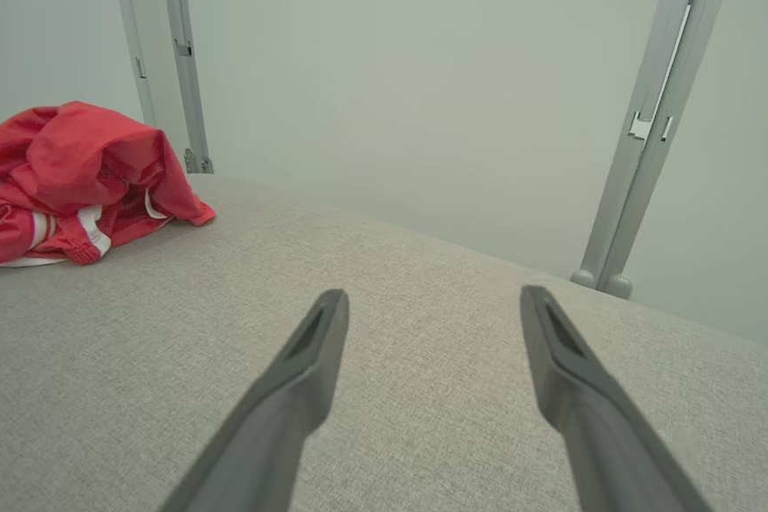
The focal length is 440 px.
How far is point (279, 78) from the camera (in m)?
0.852
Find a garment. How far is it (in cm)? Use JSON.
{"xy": [49, 179], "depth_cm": 33.9}
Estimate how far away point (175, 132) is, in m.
0.994
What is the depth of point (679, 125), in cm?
57.8
